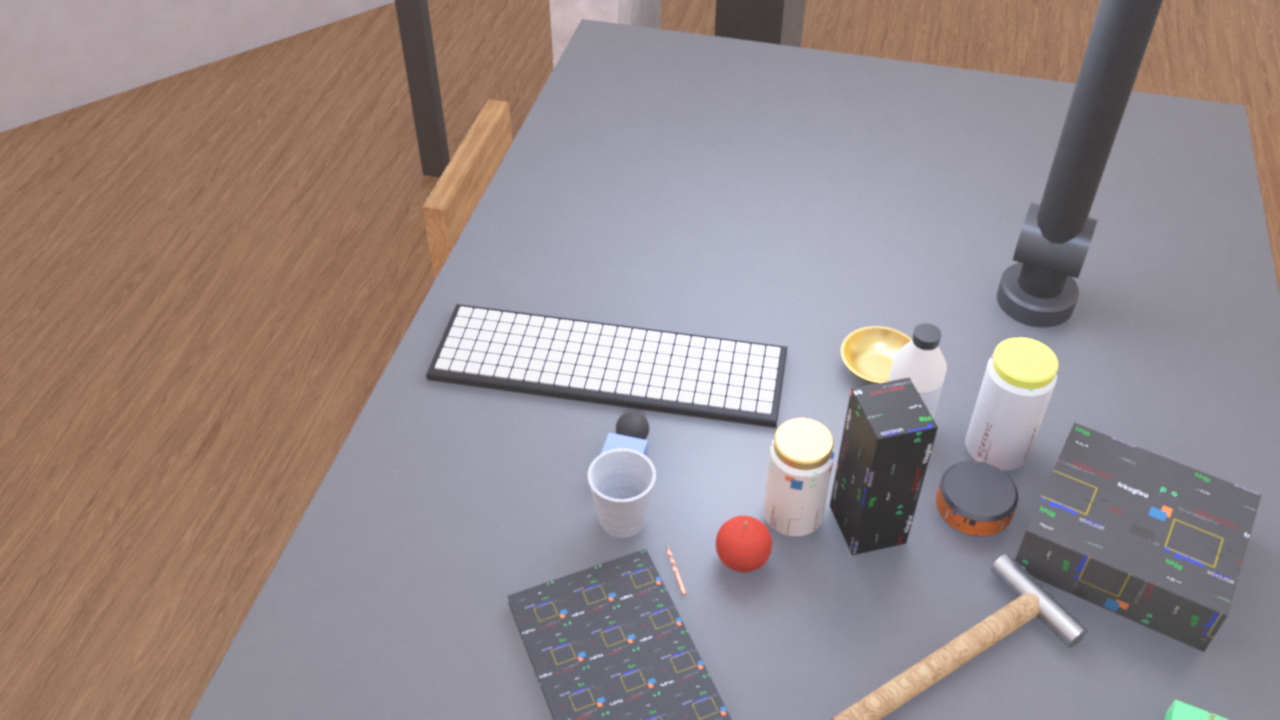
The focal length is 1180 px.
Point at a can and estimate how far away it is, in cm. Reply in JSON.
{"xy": [976, 498], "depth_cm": 129.6}
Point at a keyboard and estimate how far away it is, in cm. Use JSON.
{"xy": [612, 365], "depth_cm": 146.3}
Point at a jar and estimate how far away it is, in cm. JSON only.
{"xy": [1012, 403], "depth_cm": 128.3}
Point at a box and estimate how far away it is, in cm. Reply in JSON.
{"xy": [1140, 536], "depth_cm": 121.9}
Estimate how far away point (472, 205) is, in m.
2.35
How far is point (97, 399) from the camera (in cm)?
252.0
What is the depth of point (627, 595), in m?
1.23
